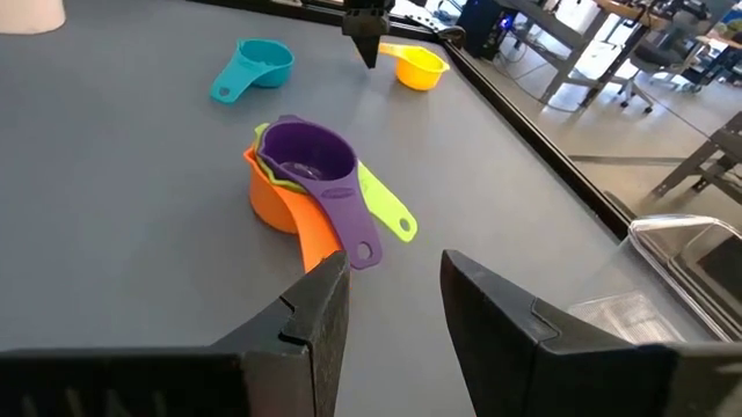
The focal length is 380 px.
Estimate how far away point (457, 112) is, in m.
0.56
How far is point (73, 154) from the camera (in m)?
0.29
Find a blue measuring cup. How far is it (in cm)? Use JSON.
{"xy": [248, 71], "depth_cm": 40.0}
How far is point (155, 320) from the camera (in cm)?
22.6
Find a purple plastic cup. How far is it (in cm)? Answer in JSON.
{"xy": [310, 158], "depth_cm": 32.6}
